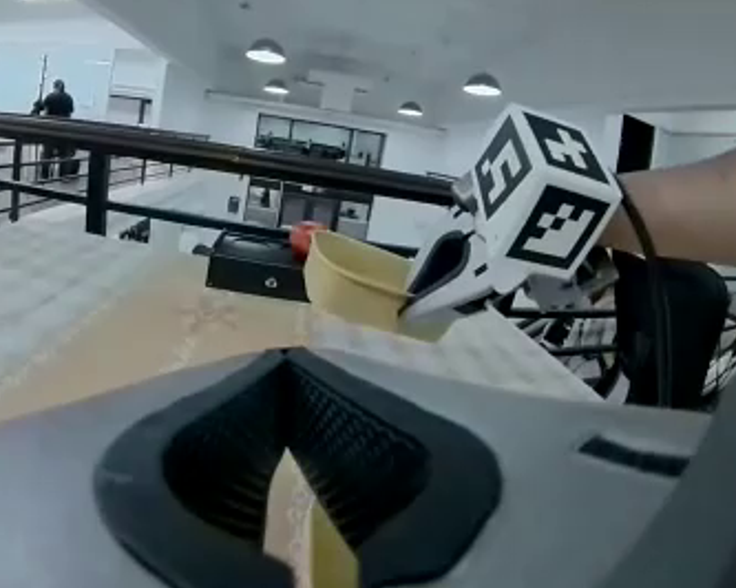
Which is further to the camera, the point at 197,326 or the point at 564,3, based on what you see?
the point at 564,3

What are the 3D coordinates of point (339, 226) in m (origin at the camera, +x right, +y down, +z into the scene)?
(-0.674, -1.632, 8.161)

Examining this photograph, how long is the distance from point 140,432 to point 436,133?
8073 millimetres

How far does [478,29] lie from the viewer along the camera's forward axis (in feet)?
12.652

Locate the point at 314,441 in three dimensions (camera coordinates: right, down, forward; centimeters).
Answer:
(-1.5, 4.6, 10.5)

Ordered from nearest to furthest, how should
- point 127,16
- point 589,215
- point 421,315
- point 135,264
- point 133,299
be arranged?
point 589,215 < point 421,315 < point 133,299 < point 135,264 < point 127,16

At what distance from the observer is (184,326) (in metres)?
0.462

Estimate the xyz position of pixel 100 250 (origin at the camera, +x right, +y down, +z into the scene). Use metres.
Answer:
(-0.557, -0.058, 0.564)

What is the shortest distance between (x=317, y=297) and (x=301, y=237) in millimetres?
363

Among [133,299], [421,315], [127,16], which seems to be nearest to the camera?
[421,315]

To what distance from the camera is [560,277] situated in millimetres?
226

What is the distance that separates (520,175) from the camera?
0.185m

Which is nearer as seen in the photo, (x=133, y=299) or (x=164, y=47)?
(x=133, y=299)

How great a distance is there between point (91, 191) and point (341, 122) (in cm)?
672.4

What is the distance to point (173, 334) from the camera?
1.425 feet

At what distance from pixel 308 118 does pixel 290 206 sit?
2.261 metres

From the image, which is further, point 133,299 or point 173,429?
point 133,299

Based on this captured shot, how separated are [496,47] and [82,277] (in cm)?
587.3

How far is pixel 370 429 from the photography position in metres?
0.086

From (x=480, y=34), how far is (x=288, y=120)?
413.6cm

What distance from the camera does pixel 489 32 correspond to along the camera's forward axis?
385.8cm

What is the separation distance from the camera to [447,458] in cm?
7.0

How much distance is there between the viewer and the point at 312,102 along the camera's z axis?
6.287 meters
